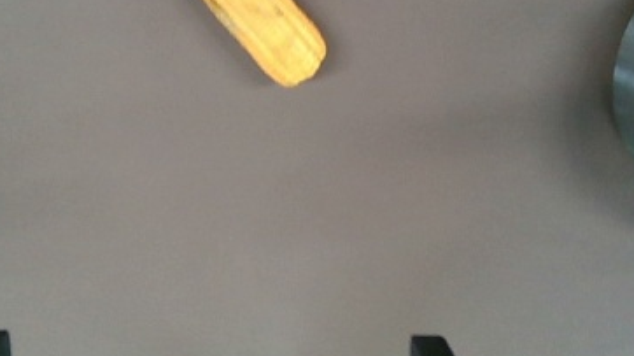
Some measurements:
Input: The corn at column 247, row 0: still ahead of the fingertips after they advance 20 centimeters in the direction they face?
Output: yes
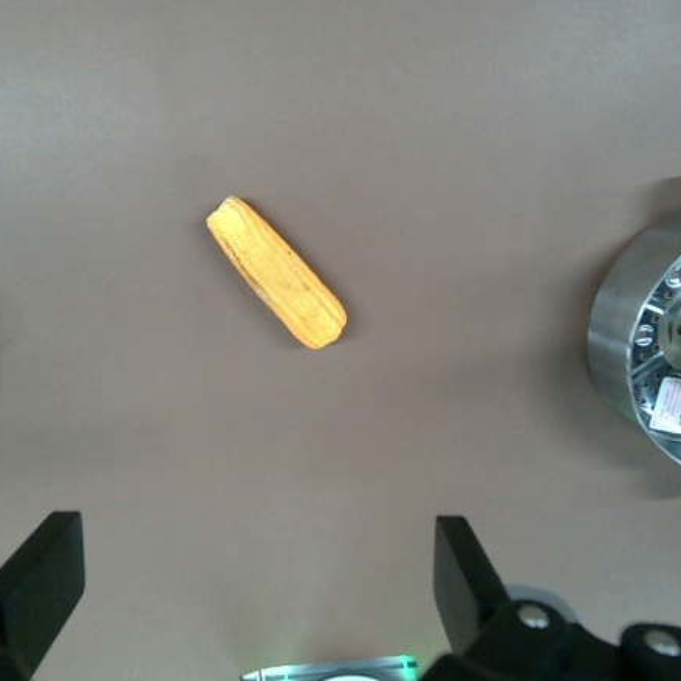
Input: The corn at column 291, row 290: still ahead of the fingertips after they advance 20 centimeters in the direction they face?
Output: yes
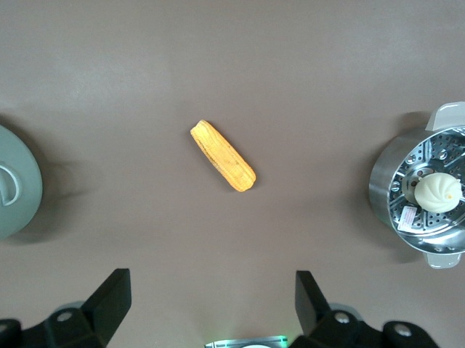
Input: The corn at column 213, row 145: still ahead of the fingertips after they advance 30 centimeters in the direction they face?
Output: yes
